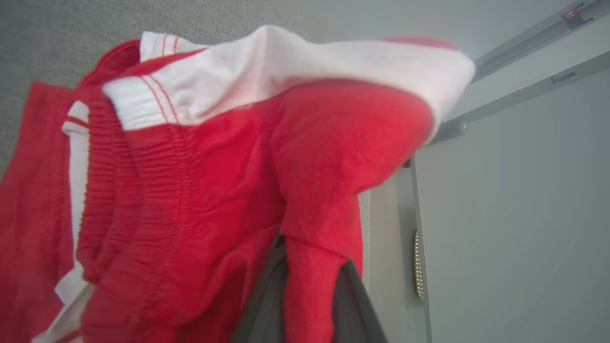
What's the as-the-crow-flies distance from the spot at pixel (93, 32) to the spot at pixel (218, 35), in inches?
3.1
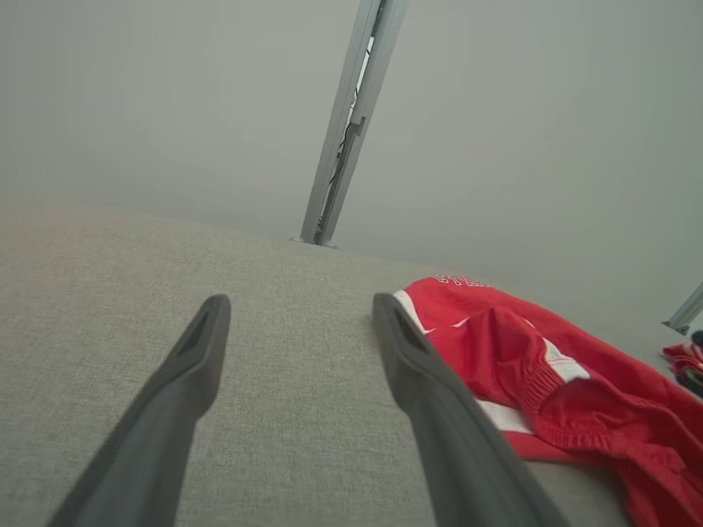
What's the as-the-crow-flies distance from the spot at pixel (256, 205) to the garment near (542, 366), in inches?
22.4
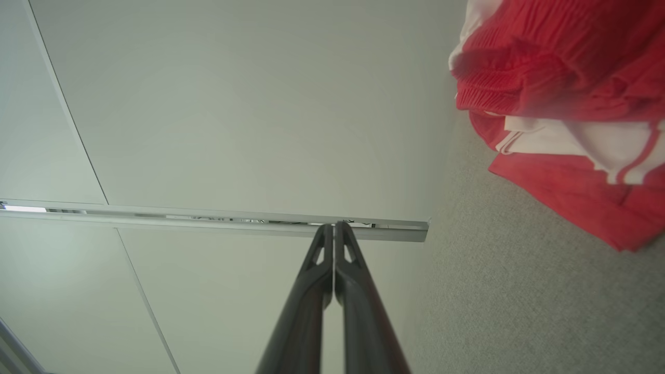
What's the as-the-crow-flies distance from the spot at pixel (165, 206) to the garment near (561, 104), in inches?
30.8
